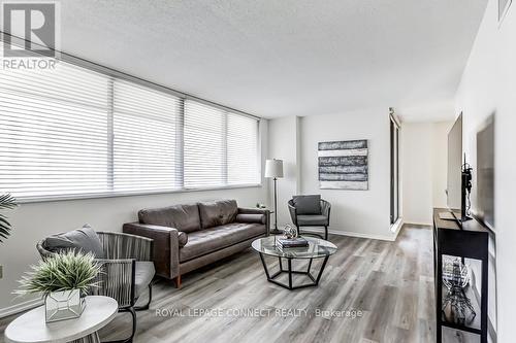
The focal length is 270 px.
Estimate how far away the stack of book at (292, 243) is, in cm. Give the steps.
Edges: (276, 242), (308, 242)
True span ≈ 35.6 cm
Span in pixels = 308 − 276 = 32 px
Depth = focal length × true span / span in pixels = 270 × 35.6 / 32 = 300.4 cm
